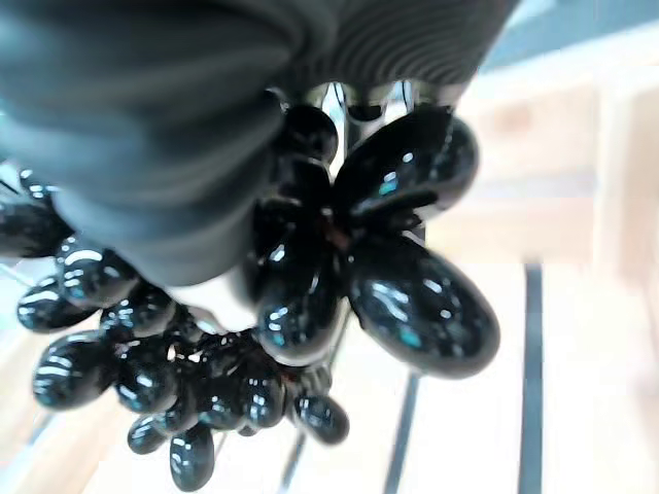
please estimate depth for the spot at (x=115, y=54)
3.8 cm
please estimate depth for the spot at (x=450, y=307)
7.1 cm
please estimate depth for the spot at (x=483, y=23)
5.8 cm
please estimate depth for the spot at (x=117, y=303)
9.8 cm
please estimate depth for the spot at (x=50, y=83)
3.8 cm
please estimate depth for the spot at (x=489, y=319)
7.3 cm
